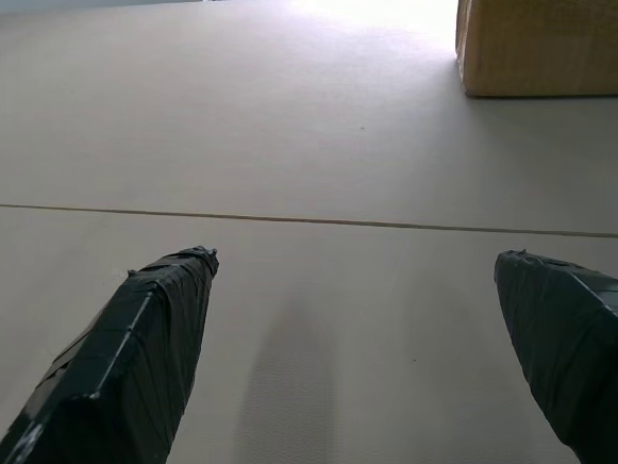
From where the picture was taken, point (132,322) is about 6 cm away.
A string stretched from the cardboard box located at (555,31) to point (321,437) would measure 24 cm.
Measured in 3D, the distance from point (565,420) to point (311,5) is 50 cm.
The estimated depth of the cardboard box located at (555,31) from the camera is 22 cm.
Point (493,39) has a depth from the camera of 23 cm.
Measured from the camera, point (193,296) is 9 cm away.
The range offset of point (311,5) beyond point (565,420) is 40 cm.
